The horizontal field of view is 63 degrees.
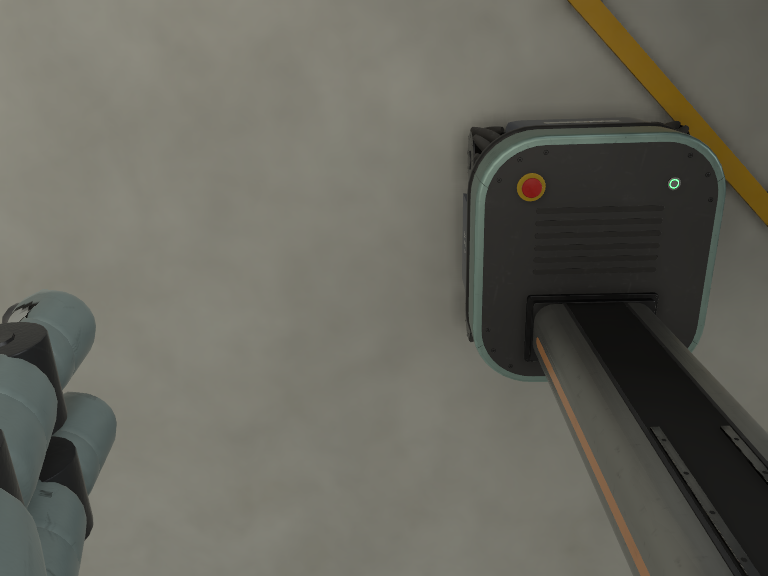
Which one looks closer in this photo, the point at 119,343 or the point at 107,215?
the point at 107,215

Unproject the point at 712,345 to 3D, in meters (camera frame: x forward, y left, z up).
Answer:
(1.430, -0.745, -0.130)

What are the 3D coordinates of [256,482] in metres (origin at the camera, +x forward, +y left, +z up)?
(1.599, 0.323, -0.493)

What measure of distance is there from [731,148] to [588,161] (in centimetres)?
43.6

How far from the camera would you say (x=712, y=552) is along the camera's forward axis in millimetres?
566

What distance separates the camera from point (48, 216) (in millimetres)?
1361

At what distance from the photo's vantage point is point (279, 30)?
1.215 metres

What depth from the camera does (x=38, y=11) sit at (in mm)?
1214

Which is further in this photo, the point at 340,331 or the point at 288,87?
the point at 340,331

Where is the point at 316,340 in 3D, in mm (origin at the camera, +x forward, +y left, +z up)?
(1451, 155, -121)

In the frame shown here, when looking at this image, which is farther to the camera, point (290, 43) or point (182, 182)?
point (182, 182)

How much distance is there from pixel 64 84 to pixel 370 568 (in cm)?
137.6

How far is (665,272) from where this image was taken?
1108 mm

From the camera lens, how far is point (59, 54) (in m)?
1.241

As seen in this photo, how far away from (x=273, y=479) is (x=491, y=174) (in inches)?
38.51

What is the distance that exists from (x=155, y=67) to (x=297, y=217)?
0.403 metres

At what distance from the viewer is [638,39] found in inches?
47.40

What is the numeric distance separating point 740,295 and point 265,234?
1.048 m

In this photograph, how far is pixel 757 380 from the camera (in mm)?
1459

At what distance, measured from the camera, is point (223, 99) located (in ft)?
4.145

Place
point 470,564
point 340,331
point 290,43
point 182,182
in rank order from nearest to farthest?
point 290,43, point 182,182, point 340,331, point 470,564

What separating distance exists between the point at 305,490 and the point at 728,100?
129.8 cm

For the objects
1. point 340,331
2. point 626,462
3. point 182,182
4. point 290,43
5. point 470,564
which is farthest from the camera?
point 470,564
